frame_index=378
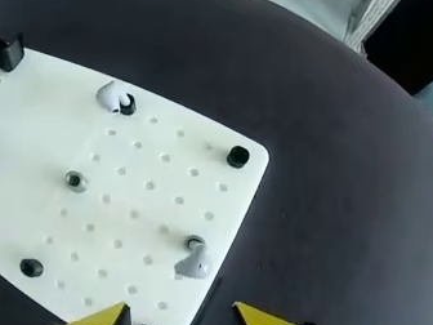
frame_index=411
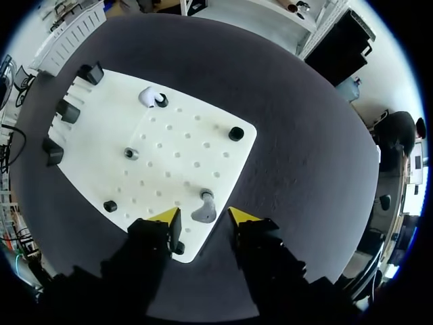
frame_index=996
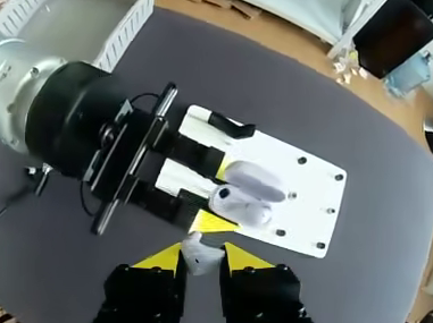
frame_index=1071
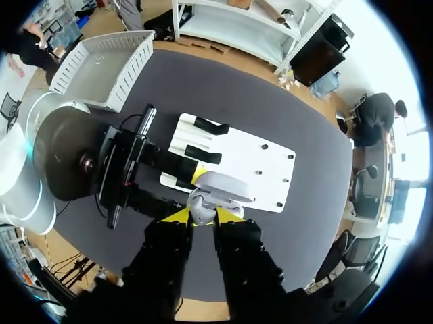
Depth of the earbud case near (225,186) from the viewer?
4.0 inches.
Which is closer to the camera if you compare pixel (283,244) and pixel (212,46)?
Pixel (283,244).
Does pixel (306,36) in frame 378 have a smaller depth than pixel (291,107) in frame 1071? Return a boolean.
True
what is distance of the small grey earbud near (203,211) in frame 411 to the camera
3.8 inches.
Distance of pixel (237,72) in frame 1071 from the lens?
13.1 inches.
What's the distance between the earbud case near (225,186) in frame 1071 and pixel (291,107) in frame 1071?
14.7 inches.
